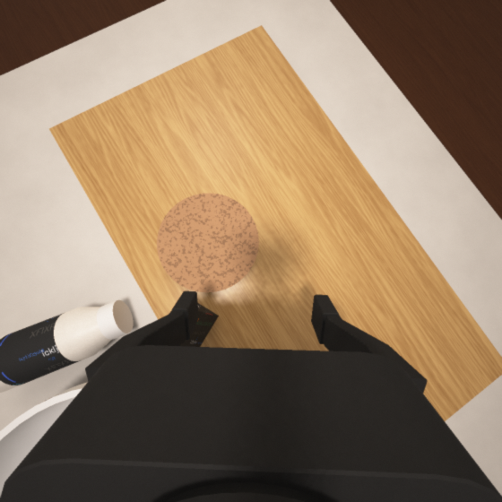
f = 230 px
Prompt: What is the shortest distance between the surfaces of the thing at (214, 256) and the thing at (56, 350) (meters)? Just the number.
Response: 0.044

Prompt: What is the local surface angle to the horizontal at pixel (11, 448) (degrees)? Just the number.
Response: 76

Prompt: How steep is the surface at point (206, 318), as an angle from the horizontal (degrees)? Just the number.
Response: 65

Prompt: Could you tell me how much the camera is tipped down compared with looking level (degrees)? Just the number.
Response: 81

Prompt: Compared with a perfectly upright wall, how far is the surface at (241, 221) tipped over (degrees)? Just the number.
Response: 90

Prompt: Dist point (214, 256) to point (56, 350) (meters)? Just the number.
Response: 0.142

